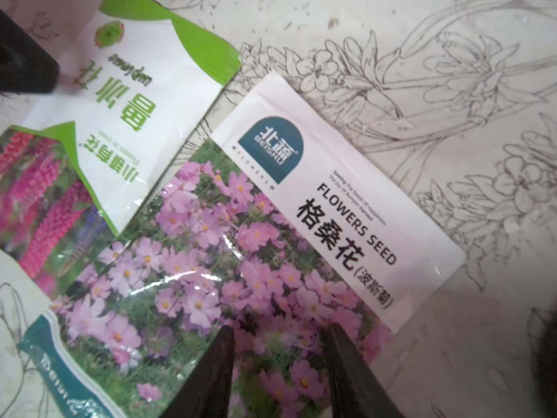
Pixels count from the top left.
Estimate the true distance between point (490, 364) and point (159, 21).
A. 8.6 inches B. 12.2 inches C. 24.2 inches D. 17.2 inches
A
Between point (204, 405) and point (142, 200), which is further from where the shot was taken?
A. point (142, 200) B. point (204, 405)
A
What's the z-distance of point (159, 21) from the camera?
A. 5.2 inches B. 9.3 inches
A
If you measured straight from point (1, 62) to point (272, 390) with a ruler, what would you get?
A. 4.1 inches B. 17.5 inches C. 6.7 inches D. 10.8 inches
C
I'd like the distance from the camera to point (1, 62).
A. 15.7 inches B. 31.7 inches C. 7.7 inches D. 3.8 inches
D
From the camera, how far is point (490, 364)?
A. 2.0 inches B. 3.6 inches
B
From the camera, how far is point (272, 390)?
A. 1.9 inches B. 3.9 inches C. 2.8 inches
B
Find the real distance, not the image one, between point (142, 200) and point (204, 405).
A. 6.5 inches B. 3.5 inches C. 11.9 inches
B
